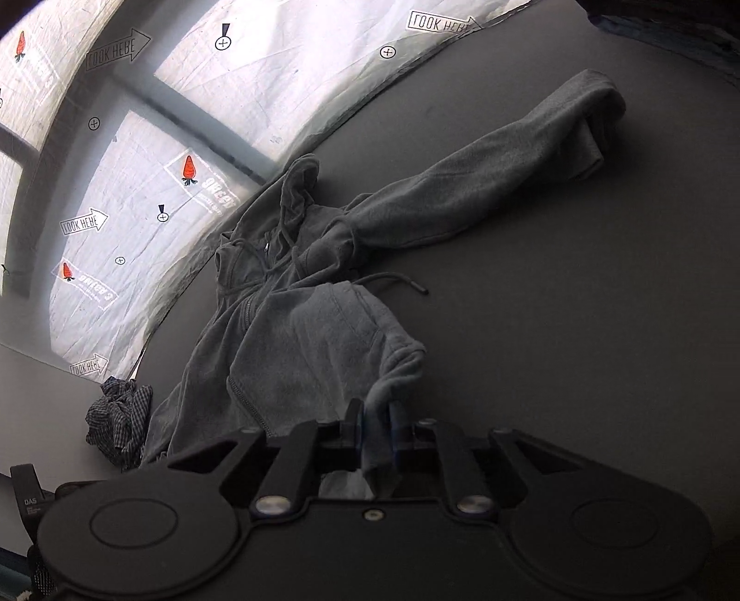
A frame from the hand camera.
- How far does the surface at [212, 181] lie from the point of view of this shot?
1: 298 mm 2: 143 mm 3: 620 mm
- 3
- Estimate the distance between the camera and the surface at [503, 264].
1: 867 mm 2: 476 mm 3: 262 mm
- 3
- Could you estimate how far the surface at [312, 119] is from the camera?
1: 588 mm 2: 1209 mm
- 1
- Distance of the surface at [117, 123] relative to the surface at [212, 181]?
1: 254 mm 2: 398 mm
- 1
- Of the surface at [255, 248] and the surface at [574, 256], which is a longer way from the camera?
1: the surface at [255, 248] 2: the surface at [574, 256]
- 1
